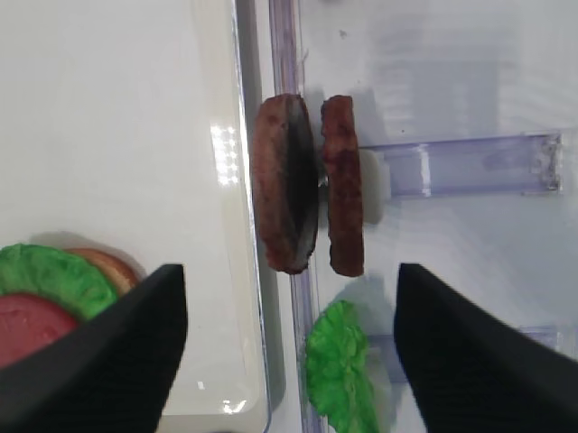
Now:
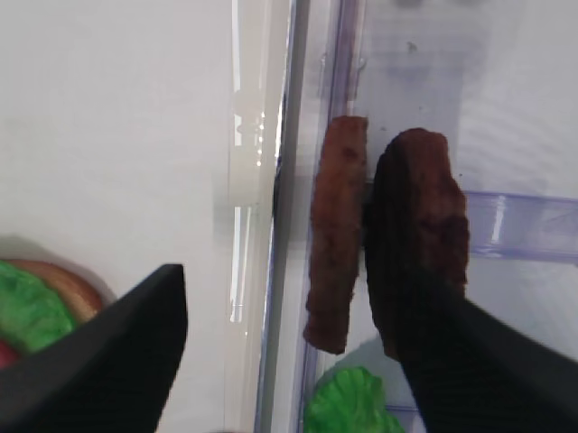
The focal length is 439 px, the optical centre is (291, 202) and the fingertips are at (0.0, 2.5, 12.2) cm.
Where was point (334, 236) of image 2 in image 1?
[263, 178]
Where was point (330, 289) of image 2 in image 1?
[269, 219]
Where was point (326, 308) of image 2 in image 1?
[269, 234]
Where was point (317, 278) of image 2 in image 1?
[259, 212]
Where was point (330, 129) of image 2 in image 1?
[261, 106]
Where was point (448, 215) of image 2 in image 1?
[341, 150]
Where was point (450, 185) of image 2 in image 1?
[346, 130]
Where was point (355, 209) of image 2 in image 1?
[277, 158]
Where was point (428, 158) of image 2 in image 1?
[332, 114]
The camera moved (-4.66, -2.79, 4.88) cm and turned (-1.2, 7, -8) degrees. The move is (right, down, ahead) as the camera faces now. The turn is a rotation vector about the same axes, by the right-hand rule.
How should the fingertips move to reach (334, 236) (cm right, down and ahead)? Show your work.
Same point in image 1: (263, 178)
Lens distortion: small
With the camera's turn undone = (263, 178) rotated by (1.2, -7, 8) degrees = (213, 161)
Shift in x = 213 - 334 = -121 px
Pixels from centre = 213 - 291 = -78 px
Depth = (focal length · move right - pixels from centre · move ahead) / shift = (439 · (-4.66) - (-78) · 4.88) / (-121) = (-2045.74 - (-380.64)) / (-121) = -1665.1 / (-121) = 13.8 cm
Right of the camera = (x - centre x) · depth / focal length = (334 - 291) · 13.8 / 439 = 1.4 cm
Down from the camera = (y - centre y) · depth / focal length = (236 - 202) · 13.8 / 439 = 1.1 cm
From the fingertips = (right, down, depth) - fingertips = (1.4, 1.1, 13.8) - (0.0, 2.5, 12.2) = (1.4, -1.4, 1.6) cm
Is that point where the fingertips would close? no
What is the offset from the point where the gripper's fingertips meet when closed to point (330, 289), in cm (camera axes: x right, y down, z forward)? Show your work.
Same point in image 1: (269, 219)
Lens distortion: small
With the camera's turn undone = (269, 219) rotated by (1.2, -7, 8) degrees = (213, 203)
Shift in x = 213 - 330 = -117 px
Pixels from centre = 213 - 291 = -78 px
Depth = (focal length · move right - pixels from centre · move ahead) / shift = (439 · (-4.66) - (-78) · 4.88) / (-117) = (-2045.74 - (-380.64)) / (-117) = -1665.1 / (-117) = 14.2 cm
Right of the camera = (x - centre x) · depth / focal length = (330 - 291) · 14.2 / 439 = 1.3 cm
Down from the camera = (y - centre y) · depth / focal length = (289 - 202) · 14.2 / 439 = 2.8 cm
From the fingertips = (right, down, depth) - fingertips = (1.3, 2.8, 14.2) - (0.0, 2.5, 12.2) = (1.3, 0.3, 2.0) cm
Is that point where the fingertips would close? no
